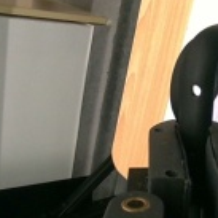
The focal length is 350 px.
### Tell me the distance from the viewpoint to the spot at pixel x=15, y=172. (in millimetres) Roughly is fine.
1494 millimetres

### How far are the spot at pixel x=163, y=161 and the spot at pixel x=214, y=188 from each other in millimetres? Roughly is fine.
14 millimetres

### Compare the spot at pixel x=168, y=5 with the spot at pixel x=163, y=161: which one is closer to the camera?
the spot at pixel x=163, y=161

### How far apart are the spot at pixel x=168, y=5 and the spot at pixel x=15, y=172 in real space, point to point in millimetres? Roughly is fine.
1277 millimetres

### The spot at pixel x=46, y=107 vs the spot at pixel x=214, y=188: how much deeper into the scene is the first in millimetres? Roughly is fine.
1381 millimetres

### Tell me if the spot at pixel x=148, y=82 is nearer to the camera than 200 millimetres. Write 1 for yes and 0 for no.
0

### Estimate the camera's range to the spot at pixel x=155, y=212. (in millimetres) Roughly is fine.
68 millimetres

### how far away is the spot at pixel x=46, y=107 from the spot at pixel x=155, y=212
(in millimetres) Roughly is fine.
1417 millimetres

